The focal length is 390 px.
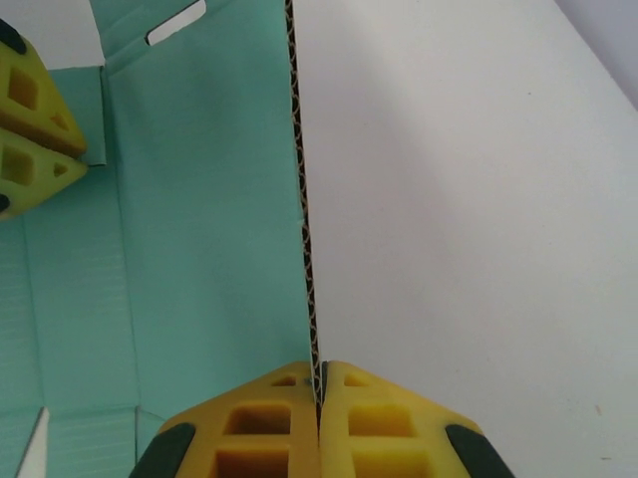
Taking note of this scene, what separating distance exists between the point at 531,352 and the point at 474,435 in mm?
216

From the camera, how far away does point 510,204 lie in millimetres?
274

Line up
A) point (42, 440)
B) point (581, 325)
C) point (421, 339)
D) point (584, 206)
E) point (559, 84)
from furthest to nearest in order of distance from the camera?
point (559, 84) → point (584, 206) → point (581, 325) → point (421, 339) → point (42, 440)

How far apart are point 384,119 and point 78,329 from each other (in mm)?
215

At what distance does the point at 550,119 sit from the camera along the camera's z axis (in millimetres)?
314

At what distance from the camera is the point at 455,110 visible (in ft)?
0.940

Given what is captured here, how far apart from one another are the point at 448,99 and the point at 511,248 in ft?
0.389

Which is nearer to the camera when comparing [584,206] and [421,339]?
[421,339]

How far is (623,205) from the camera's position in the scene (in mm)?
308

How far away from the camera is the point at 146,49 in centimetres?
15.8

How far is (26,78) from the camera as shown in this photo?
117 millimetres

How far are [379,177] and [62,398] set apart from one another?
0.667ft

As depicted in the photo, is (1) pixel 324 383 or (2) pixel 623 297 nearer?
(1) pixel 324 383

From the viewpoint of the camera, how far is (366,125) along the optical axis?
0.259 metres

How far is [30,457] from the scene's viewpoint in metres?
0.161

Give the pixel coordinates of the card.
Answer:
(199, 199)

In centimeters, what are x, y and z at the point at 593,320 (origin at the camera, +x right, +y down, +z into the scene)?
(18.7, 5.6, 26.5)

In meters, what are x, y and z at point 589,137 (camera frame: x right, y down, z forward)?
(0.223, -0.084, 0.320)
